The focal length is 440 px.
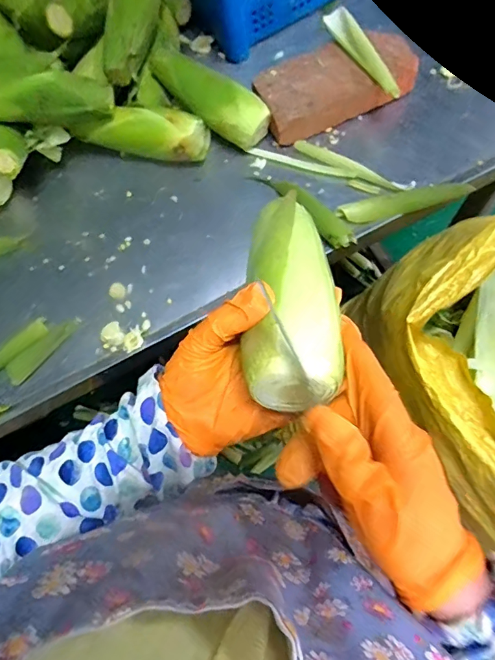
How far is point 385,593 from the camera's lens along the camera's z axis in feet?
0.843

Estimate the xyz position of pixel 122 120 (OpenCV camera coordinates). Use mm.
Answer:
(-185, -309, 653)

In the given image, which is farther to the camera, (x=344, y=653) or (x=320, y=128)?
(x=320, y=128)

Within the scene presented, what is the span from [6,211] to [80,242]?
0.511ft

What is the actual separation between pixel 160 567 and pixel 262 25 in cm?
79.7

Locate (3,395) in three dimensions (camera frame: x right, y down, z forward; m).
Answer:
(-0.332, 0.089, 0.602)

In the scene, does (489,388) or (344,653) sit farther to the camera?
(489,388)

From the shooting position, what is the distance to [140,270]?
0.652 metres

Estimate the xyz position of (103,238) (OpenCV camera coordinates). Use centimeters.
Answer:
(-21.8, -13.8, 67.3)

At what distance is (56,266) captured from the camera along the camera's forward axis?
2.265ft

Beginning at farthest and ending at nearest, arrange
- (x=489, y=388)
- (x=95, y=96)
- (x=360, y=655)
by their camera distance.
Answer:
(x=95, y=96) > (x=489, y=388) > (x=360, y=655)

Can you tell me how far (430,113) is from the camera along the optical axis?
666mm

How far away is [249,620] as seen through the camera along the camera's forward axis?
0.213m

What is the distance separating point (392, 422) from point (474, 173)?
1.755 feet

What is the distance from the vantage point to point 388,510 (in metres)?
0.236

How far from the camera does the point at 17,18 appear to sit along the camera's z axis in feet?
2.075

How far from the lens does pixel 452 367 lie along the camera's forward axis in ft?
1.479

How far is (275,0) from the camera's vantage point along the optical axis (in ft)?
2.291

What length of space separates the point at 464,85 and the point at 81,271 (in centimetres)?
64.2

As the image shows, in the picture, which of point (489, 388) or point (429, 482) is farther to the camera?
point (489, 388)

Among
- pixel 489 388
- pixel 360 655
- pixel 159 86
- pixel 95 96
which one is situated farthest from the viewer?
pixel 159 86

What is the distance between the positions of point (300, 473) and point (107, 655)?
149mm

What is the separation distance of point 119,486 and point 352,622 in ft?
0.580
